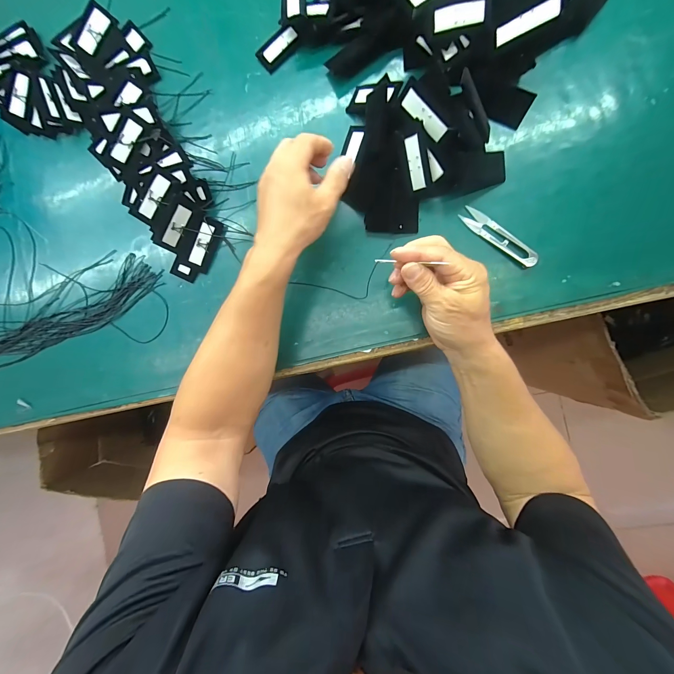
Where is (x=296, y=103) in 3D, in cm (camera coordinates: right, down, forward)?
(-5.4, -31.6, 39.9)

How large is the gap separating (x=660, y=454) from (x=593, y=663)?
4.705 ft

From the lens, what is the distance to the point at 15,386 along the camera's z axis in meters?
0.464

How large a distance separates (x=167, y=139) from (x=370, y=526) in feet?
1.763

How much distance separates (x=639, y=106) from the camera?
0.335 meters

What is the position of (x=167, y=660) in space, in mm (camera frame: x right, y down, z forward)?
(-97, 186, 170)

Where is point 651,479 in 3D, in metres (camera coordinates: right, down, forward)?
(1.193, 0.542, 1.123)

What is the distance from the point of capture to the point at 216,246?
1.349 feet

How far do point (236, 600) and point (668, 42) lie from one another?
26.99 inches

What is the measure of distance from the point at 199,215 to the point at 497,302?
395 mm

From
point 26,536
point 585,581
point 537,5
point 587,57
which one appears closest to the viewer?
point 585,581

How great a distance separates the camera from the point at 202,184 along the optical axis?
15.79 inches

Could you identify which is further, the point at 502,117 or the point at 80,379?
the point at 80,379

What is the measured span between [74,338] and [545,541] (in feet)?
2.052

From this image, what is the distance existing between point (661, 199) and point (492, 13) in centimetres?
28.1

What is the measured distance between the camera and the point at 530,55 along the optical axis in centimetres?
34.9

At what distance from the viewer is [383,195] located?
1.196 ft

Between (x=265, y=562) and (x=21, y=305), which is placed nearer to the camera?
(x=265, y=562)

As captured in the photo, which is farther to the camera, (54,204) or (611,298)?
(54,204)

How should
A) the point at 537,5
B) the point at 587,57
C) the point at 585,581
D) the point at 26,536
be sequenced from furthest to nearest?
the point at 26,536
the point at 587,57
the point at 537,5
the point at 585,581

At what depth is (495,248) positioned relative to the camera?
0.356m

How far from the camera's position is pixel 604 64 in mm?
344

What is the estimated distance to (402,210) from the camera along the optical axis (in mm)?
366
